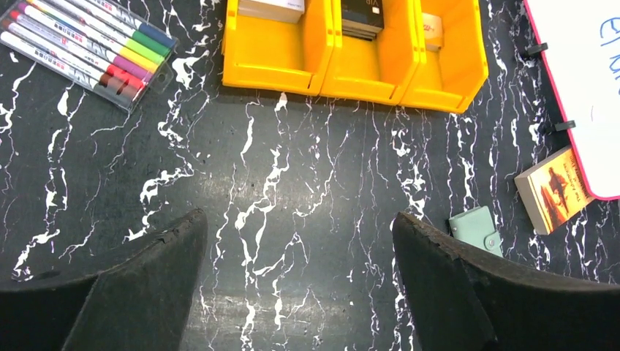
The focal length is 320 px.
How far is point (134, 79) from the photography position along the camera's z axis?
13.60 inches

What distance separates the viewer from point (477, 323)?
77 millimetres

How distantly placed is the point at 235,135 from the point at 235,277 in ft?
0.55

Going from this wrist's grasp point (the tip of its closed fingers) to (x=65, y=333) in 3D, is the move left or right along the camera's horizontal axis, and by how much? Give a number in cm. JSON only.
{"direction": "left", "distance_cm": 4.5}

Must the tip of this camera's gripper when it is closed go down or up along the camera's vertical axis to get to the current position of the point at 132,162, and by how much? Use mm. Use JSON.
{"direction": "up", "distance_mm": 35}

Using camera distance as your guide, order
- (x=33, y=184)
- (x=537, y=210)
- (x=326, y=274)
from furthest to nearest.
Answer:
(x=537, y=210) > (x=326, y=274) > (x=33, y=184)

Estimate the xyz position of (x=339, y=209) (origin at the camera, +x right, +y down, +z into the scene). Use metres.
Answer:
(0.047, 0.041, 0.421)

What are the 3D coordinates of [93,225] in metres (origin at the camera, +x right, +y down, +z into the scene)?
(-0.218, 0.049, 0.325)

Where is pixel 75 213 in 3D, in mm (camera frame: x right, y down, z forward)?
(-235, 35, 321)

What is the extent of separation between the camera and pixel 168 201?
1.155 ft

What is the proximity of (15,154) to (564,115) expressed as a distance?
814mm

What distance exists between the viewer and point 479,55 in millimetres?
447

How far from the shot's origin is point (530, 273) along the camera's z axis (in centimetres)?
7.6

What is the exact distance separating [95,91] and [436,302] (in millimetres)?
375

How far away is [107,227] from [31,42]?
0.667 ft

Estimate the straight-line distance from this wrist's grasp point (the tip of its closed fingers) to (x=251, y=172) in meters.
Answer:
0.25

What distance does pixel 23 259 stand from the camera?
0.30 metres

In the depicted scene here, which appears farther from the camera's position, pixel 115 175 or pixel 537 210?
pixel 537 210

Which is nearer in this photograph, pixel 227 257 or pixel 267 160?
pixel 227 257

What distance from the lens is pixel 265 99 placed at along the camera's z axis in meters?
0.41

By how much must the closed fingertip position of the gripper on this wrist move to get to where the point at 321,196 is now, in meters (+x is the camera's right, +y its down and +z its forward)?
(0.025, 0.006, 0.266)

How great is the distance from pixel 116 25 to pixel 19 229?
235 millimetres

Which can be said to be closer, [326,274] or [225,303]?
[225,303]

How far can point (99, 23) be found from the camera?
13.49 inches

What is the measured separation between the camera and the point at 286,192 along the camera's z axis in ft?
1.31

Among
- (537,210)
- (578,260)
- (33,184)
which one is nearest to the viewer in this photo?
(33,184)

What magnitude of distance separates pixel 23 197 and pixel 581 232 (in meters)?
0.84
